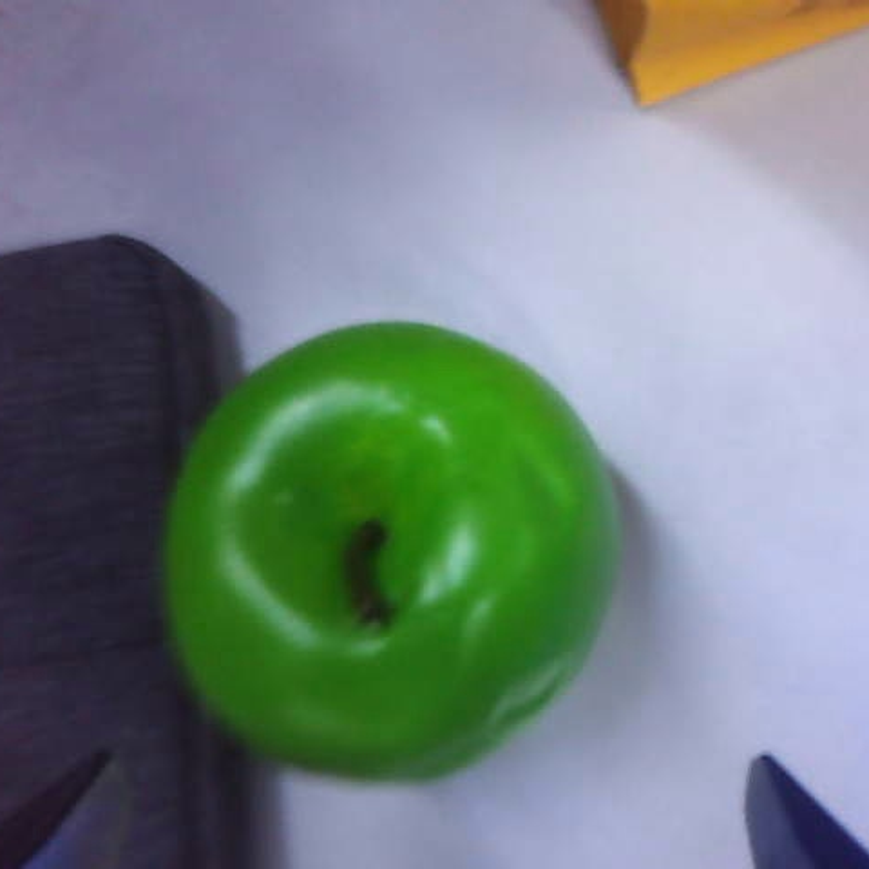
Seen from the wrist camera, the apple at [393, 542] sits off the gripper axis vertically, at 5 mm up.
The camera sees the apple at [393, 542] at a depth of 124 mm.
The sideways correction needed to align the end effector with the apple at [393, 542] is 9 mm to the left.
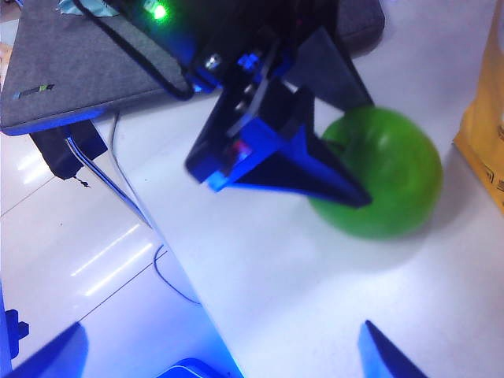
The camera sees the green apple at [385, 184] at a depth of 202 mm.
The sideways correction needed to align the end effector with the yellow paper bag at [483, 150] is 141 mm to the right.
